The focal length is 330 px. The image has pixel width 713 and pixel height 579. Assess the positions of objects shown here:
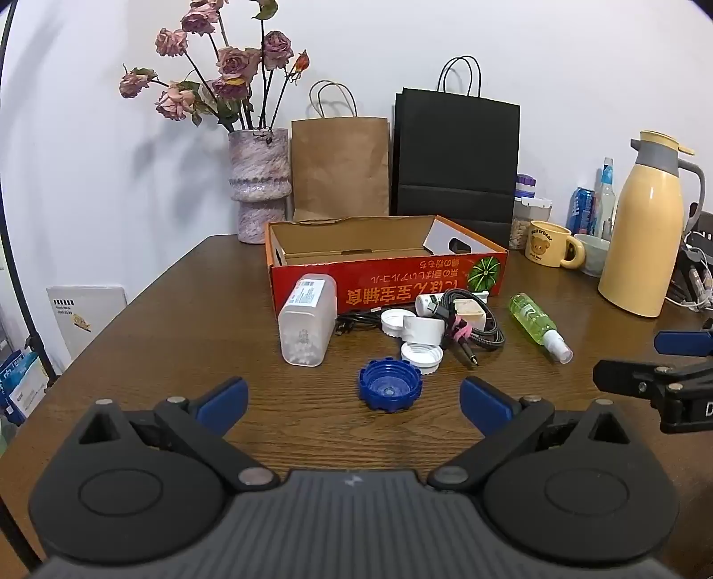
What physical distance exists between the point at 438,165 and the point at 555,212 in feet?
1.327

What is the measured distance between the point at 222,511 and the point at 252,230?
0.669 metres

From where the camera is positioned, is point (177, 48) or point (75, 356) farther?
point (75, 356)

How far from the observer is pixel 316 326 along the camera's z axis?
300 millimetres

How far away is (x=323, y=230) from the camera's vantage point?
0.593 metres

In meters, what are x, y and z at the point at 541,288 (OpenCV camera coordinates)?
(0.317, -0.014, 0.504)

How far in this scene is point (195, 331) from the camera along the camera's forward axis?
1.205ft

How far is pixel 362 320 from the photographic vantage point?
0.372 metres

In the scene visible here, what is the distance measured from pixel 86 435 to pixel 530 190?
0.781 m

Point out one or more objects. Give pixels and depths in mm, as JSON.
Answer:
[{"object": "blue cap", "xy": [390, 385], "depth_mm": 279}]

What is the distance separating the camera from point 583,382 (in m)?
0.287

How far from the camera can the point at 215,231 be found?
2.546 ft

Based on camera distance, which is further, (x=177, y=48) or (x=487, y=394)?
(x=177, y=48)

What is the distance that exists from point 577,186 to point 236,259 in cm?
87.1

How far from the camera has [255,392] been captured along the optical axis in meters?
0.281

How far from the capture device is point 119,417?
6.9cm

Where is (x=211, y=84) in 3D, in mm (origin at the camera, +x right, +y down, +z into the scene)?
(-269, -398, 487)

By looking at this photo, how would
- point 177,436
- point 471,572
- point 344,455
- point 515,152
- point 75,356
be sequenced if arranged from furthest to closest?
point 75,356, point 515,152, point 344,455, point 177,436, point 471,572
